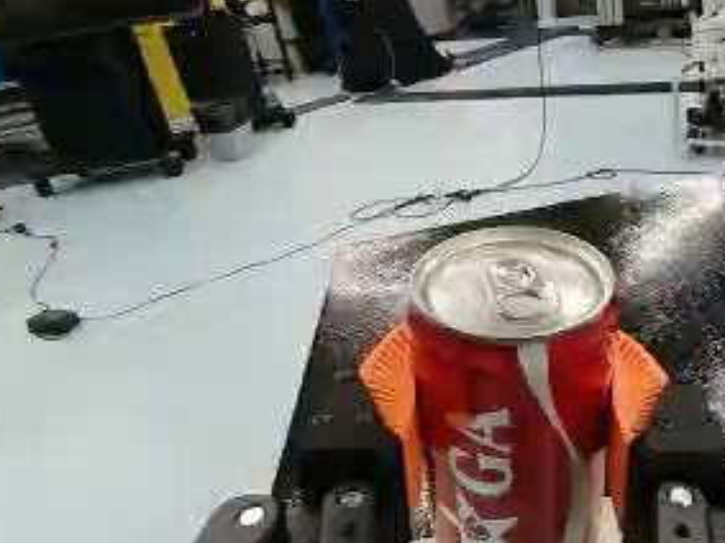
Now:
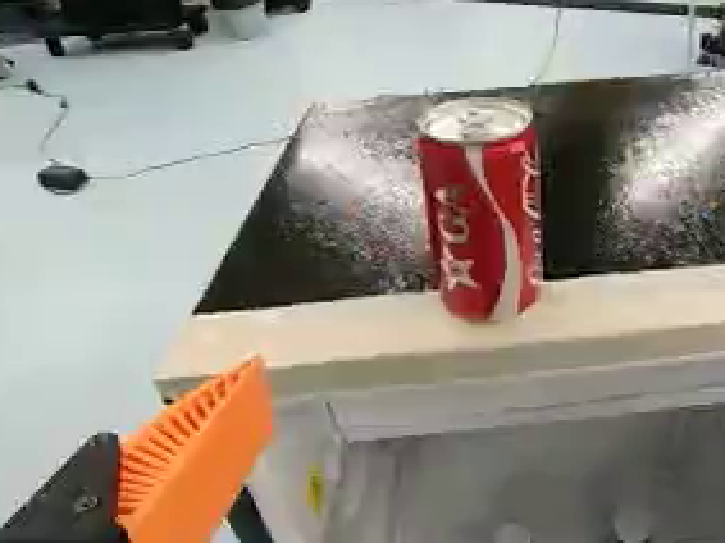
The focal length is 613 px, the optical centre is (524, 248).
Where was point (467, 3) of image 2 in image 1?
[450, 103]
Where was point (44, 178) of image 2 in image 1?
[34, 324]
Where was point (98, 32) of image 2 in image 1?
[86, 168]
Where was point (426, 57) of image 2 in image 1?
[416, 159]
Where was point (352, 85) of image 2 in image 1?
[346, 196]
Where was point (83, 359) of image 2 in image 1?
[81, 528]
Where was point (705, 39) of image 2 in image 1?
[691, 113]
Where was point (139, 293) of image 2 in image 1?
[140, 442]
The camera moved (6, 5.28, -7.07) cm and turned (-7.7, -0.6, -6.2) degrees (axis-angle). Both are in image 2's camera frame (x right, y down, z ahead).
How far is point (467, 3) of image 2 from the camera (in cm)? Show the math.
In image 1: (450, 103)
Lens distortion: small
Without the rotation = (450, 103) rotated by (7.7, 0.6, 6.2) degrees = (475, 6)
Shift in x = 475 - 467 = 8 px, too small to triangulate
Depth ≈ 468.6 cm
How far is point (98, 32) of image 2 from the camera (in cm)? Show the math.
In image 1: (86, 168)
Lens distortion: small
Without the rotation = (86, 168) rotated by (7.7, 0.6, 6.2) degrees = (98, 35)
Shift in y = 35 - 32 = 3 px, too small to triangulate
Depth ≈ 391.4 cm
